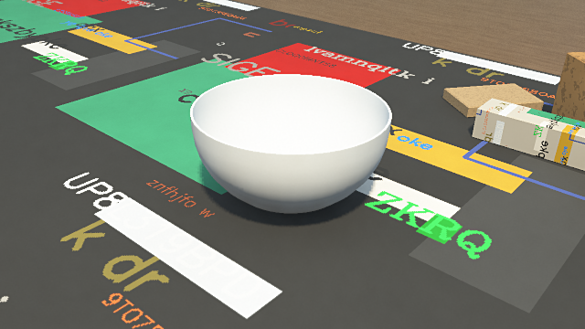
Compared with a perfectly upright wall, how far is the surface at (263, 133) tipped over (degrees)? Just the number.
37

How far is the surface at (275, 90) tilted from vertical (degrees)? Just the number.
5

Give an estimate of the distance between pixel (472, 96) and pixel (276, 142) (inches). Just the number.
7.1

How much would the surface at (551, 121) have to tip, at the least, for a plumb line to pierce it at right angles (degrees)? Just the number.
0

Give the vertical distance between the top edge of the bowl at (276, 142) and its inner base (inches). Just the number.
1.9

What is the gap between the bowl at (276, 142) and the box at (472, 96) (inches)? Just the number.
5.0

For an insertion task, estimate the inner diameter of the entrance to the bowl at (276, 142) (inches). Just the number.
4.1

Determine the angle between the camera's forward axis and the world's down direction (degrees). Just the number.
61

